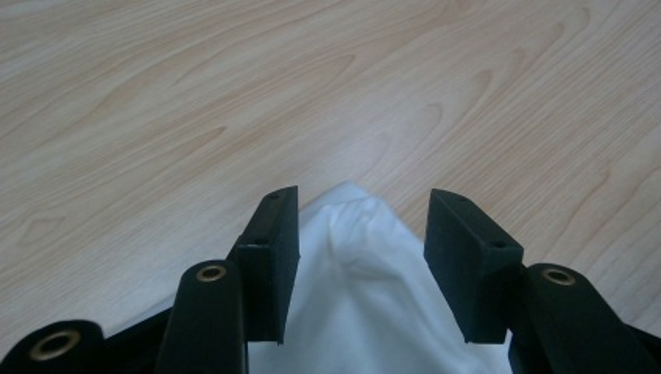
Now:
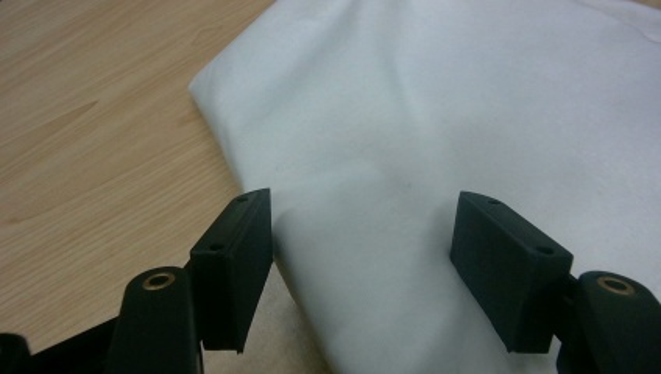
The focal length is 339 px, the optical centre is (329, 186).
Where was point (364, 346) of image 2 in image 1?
out of view
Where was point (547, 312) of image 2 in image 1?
on the gripper
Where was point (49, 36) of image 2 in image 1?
out of view
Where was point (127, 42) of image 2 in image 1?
out of view
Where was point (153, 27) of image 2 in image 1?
out of view
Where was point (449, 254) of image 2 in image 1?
moved
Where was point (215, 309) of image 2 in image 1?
on the gripper
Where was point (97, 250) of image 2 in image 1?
out of view
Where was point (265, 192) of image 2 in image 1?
on the gripper
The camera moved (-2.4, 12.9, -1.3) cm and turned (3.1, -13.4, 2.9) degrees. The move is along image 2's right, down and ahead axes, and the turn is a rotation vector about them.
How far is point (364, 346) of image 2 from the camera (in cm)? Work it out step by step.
Same point in image 1: out of view, so can't triangulate
Estimated depth ≈ 8.0 cm
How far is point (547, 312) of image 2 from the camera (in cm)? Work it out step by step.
Same point in image 1: it moves with the camera, so can't triangulate
Estimated depth ≈ 6.5 cm
